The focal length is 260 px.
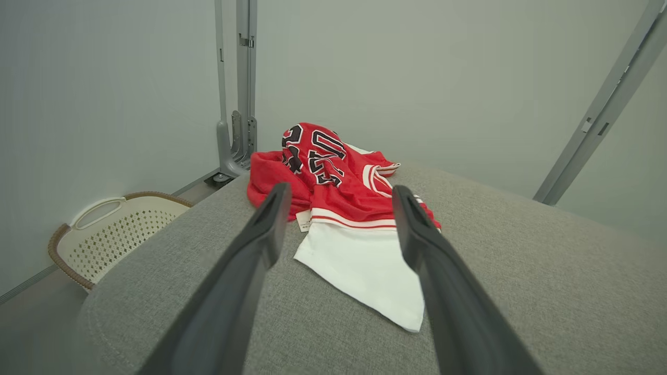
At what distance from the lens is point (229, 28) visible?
0.63 m

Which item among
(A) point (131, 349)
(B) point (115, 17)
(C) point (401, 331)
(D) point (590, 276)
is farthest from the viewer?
(B) point (115, 17)

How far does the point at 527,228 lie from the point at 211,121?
782 millimetres

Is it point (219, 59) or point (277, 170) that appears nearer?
point (277, 170)

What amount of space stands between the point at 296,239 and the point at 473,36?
0.58 meters

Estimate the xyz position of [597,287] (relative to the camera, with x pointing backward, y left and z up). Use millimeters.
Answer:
(-258, -291, -116)

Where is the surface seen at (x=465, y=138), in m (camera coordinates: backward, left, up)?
(-0.651, -0.346, 0.113)

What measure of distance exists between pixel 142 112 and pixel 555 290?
0.76 metres

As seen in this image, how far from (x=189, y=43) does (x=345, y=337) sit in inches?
27.51

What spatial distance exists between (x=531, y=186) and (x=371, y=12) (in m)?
0.62

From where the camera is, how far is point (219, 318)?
0.06m

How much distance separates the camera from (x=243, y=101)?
742 mm

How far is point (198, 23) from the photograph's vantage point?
594 mm

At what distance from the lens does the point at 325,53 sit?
62.1 cm

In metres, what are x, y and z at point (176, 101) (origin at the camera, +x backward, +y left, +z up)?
(-0.611, 0.383, 0.197)

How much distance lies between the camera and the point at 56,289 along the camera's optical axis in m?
0.43

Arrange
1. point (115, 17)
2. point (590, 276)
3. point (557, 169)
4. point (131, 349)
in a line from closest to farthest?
point (131, 349) → point (590, 276) → point (115, 17) → point (557, 169)

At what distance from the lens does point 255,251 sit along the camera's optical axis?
0.256 ft

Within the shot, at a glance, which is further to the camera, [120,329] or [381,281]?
[381,281]

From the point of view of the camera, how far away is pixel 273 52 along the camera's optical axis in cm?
64.5

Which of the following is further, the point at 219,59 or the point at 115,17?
the point at 219,59

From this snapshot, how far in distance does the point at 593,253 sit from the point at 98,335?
20.60 inches

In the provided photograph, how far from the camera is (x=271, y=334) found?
186mm
